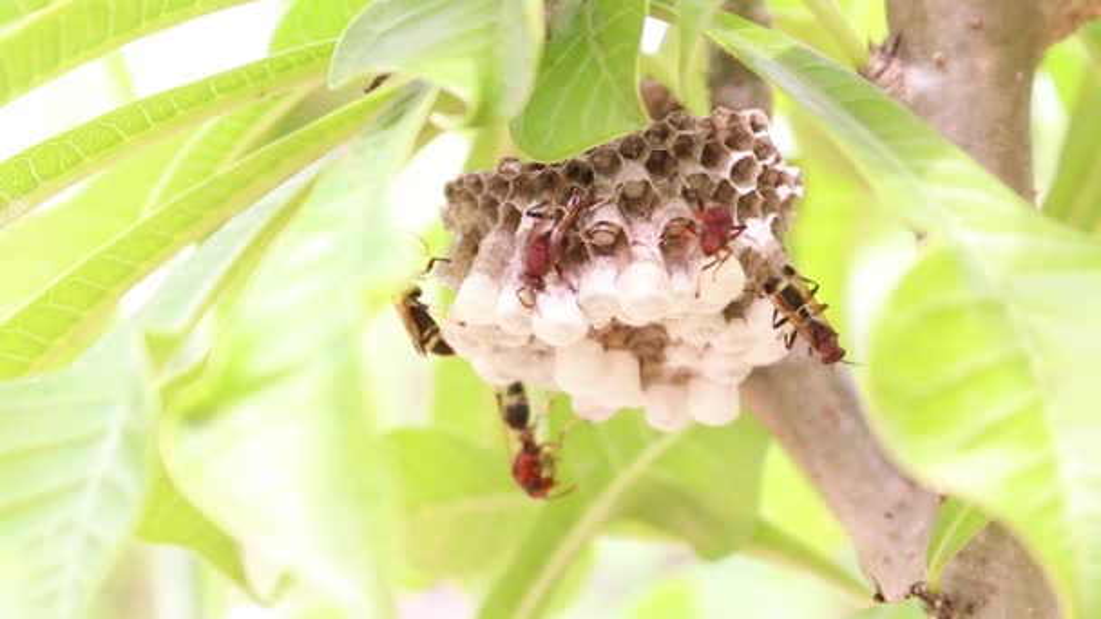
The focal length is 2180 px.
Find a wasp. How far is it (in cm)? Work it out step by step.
Location: (547, 245)
Edges: (520, 301), (574, 189)
Size in the image = √((574 − 520)² + (301 − 189)²) = 124 px
True size ≈ 1.8 cm
Depth = focal length × true size / size in the image = 2180 × 1.8 / 124 = 31.6 cm
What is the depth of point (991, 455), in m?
0.240
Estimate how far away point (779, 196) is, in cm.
33.4
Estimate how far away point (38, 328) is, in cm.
32.8
